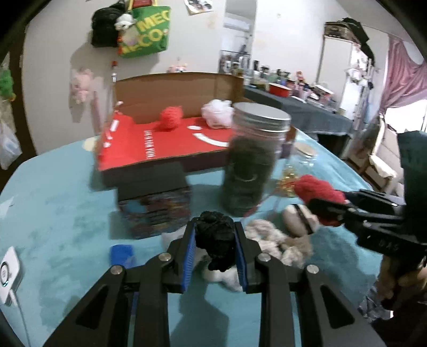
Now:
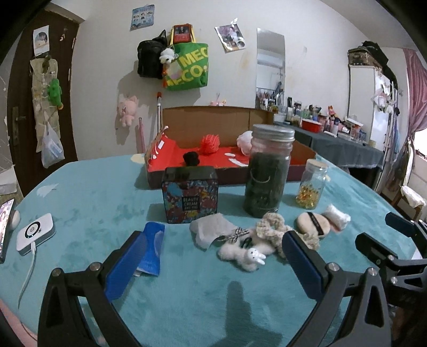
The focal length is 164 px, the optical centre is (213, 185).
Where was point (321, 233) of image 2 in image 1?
[311, 232]
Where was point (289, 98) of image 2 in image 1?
[256, 61]
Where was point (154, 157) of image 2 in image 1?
[106, 145]
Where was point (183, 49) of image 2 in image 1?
[142, 13]
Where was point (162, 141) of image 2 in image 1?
[115, 121]
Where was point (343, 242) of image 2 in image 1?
[331, 236]
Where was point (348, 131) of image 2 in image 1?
[318, 97]
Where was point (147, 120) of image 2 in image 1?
[102, 92]
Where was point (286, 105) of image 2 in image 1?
[252, 68]
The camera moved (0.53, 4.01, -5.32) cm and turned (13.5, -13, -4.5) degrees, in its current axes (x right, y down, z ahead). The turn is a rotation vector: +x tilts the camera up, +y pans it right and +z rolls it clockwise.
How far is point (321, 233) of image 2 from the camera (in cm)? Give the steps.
Same point in image 1: (311, 232)
Lens distortion: too large to triangulate
Depth by eye: about 17.5 cm
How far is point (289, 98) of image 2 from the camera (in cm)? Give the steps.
Same point in image 1: (256, 61)
Lens distortion: too large to triangulate
Depth by eye: about 125.0 cm
